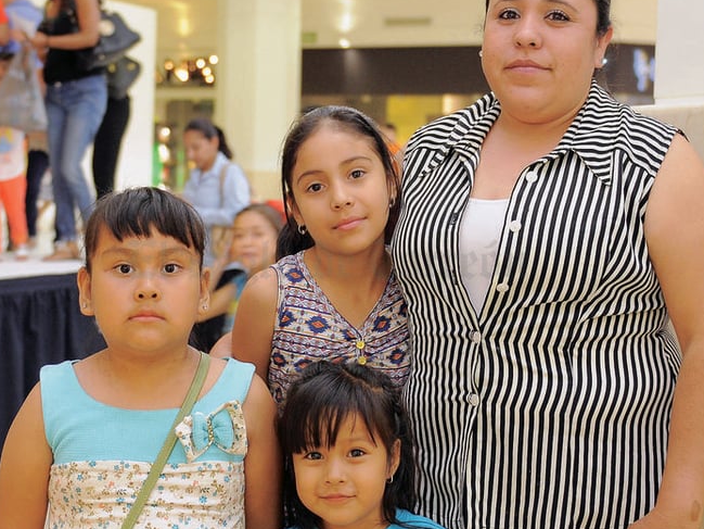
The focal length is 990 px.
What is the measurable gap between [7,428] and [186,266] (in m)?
2.91

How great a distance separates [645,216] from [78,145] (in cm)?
417

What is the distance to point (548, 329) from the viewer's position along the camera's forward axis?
1.37m

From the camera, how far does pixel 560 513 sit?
141 cm

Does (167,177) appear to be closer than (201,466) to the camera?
No

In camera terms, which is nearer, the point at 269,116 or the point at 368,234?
the point at 368,234

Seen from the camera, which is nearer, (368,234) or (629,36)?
(368,234)

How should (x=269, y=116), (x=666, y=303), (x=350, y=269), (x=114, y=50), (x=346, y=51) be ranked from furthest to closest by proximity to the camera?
(x=346, y=51) → (x=269, y=116) → (x=114, y=50) → (x=350, y=269) → (x=666, y=303)

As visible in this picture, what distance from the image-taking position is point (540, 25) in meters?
1.41

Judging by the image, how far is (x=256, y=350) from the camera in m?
1.60

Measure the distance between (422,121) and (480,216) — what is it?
49.0 ft

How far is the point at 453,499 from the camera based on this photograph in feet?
4.82

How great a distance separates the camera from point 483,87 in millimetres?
15400

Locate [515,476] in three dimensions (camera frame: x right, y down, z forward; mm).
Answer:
(233, 301, 1415)

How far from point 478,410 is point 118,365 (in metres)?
0.53

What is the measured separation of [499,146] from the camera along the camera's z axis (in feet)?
4.94

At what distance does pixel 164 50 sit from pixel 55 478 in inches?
582

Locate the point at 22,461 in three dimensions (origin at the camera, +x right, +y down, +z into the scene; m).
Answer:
(-0.46, 0.28, 1.38)

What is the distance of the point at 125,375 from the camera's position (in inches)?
56.8

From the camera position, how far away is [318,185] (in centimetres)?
159

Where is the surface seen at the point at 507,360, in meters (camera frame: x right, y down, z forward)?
(0.22, 0.13, 1.39)

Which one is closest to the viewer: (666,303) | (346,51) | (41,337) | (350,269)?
(666,303)

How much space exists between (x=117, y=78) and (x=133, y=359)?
4.04m
